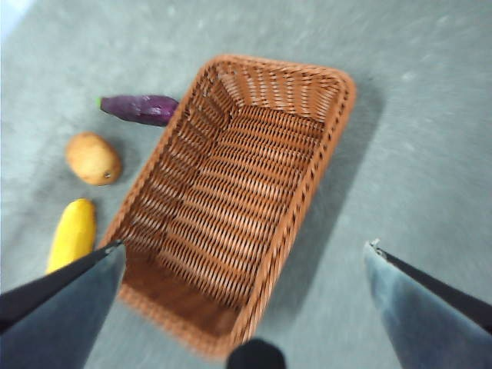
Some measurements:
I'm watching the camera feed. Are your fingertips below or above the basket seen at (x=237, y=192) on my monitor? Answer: below
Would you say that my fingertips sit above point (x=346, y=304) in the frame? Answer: yes
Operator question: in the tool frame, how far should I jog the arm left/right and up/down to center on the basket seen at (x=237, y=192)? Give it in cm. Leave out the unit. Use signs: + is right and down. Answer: (-1.5, 8.0)
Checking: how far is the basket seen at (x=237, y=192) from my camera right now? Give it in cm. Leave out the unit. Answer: 39.4
